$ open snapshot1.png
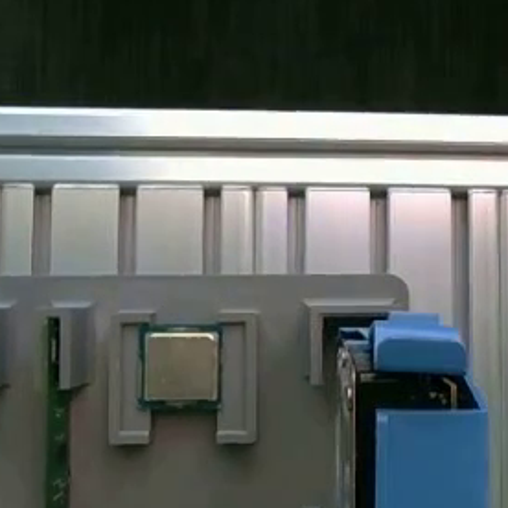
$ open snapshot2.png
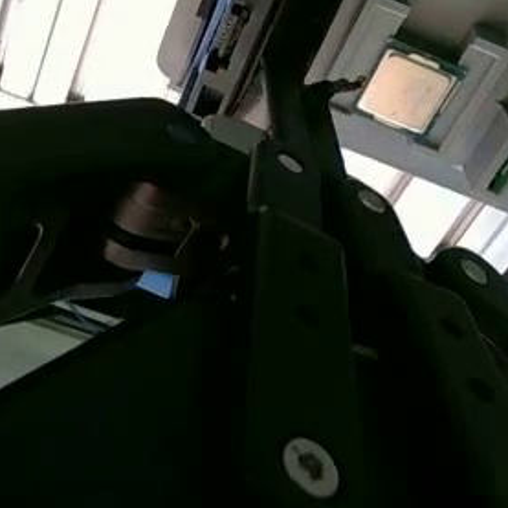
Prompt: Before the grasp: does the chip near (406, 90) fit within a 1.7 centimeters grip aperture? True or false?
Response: False.

